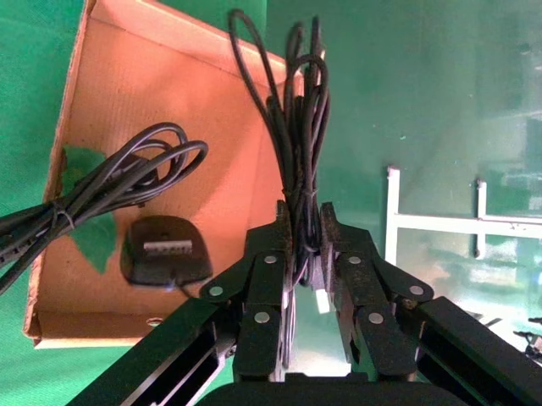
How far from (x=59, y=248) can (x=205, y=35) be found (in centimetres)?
20.6

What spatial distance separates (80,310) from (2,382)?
2.55 inches

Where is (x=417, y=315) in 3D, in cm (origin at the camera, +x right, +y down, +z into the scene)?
(3.8, 2.9, 9.3)

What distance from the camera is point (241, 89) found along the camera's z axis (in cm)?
38.3

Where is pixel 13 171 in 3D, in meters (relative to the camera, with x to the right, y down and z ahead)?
(-0.185, -0.023, 0.267)

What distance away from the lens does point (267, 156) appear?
39.6 cm

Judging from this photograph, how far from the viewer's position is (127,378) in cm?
7.6

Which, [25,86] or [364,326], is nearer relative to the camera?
[364,326]

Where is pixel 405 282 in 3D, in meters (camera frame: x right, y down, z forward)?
(0.038, 0.022, 0.103)

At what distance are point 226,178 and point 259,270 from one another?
0.893 feet

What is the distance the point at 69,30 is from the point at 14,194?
5.24 inches

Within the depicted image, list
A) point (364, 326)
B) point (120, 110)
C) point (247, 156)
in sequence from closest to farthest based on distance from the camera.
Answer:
point (364, 326) < point (120, 110) < point (247, 156)

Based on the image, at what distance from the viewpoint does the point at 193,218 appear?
352 millimetres

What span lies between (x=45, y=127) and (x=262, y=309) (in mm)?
264

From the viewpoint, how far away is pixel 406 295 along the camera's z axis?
0.319ft

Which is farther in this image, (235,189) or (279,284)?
(235,189)

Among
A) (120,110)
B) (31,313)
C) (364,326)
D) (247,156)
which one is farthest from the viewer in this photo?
(247,156)

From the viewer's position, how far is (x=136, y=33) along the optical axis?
0.311 meters

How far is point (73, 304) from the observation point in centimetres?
29.2

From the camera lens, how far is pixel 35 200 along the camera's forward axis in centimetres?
27.6

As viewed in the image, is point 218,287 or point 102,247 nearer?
point 218,287

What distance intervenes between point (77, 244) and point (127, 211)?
47 millimetres

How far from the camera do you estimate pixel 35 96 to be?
275mm
